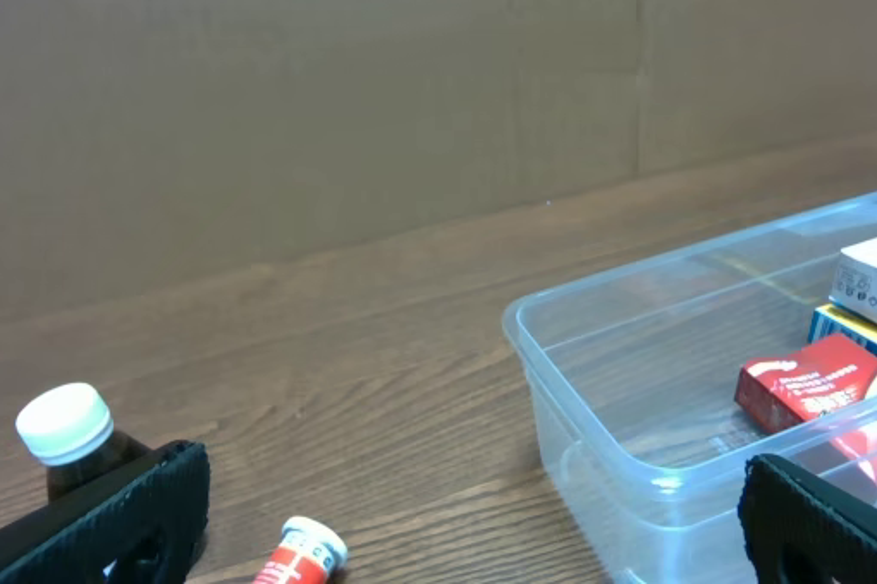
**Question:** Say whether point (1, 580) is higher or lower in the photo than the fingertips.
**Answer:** lower

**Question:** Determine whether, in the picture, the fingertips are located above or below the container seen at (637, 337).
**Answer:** below

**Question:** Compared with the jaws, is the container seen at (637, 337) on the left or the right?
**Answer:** right

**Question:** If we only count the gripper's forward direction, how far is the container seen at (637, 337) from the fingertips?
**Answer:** around 0.200 metres

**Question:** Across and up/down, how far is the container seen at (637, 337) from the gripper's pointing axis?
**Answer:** 0.093 metres to the right, 0.098 metres down

